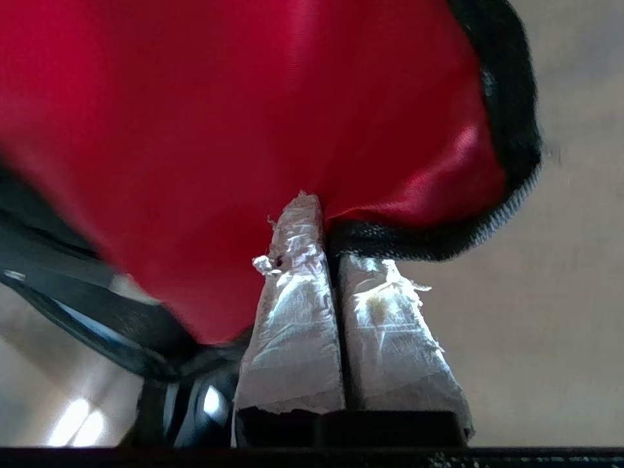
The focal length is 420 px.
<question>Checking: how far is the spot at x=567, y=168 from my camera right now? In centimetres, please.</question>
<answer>I'd estimate 32.2cm.</answer>
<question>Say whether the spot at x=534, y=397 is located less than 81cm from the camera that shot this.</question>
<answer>Yes</answer>
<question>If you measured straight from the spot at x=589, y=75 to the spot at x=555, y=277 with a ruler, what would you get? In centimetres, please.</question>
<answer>Around 18.0cm.</answer>
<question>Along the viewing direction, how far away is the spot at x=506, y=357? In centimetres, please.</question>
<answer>The depth is 46.5cm.</answer>
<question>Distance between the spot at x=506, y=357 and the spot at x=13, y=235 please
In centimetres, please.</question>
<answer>approx 47.0cm</answer>
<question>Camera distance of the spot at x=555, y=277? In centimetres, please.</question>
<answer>Estimated at 38.5cm.</answer>
